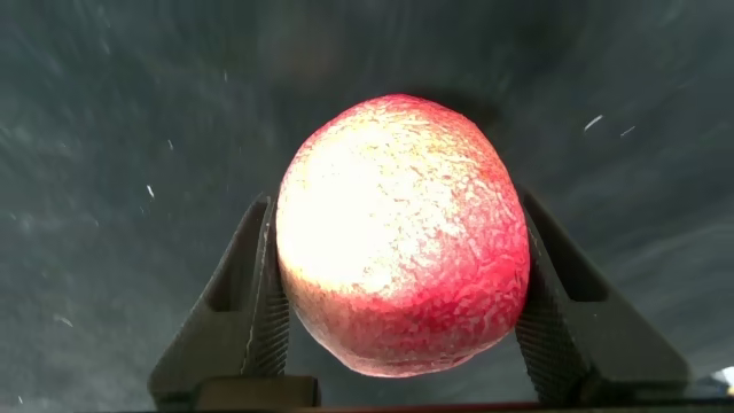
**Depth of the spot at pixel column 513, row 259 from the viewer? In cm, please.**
approx. 7.6 centimeters

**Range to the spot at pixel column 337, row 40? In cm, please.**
approx. 12.3 centimeters

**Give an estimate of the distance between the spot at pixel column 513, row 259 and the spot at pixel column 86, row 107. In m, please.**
approx. 0.147 meters

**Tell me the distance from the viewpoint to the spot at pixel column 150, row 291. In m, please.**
approx. 0.179 meters

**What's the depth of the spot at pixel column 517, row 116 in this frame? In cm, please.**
approx. 13.9 centimeters

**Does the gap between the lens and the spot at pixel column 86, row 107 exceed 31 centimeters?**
no

